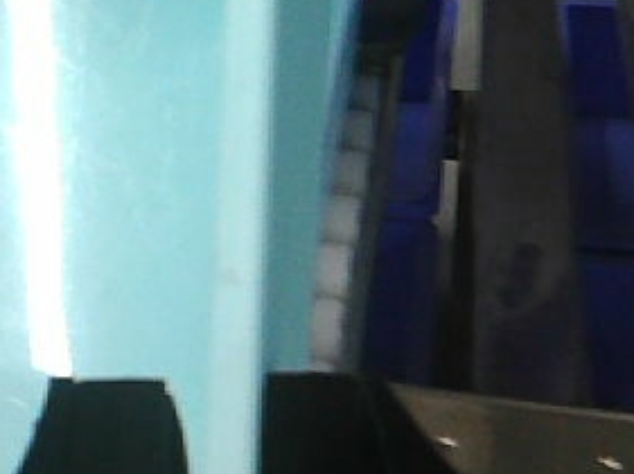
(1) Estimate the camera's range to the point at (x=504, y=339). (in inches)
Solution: 18.9
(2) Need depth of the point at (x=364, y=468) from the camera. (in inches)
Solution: 3.8
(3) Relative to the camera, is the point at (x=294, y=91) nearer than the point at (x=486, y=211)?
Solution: Yes
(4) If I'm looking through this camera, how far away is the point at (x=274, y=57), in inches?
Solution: 5.1
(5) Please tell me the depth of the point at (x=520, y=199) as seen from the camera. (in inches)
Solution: 21.1
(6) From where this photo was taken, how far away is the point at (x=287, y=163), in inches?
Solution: 5.6
